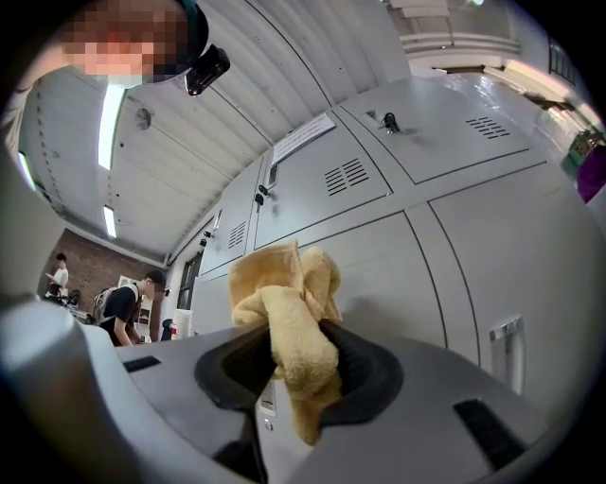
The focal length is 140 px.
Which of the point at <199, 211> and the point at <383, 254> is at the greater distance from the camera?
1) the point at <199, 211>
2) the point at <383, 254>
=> 1
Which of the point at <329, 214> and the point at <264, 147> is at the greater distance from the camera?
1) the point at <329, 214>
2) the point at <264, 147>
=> 2
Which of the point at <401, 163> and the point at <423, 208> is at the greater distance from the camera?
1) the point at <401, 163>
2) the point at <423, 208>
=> 1
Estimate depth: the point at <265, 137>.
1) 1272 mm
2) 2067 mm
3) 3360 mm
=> 1
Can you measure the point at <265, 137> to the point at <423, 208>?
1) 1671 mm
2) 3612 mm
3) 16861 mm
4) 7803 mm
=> 1
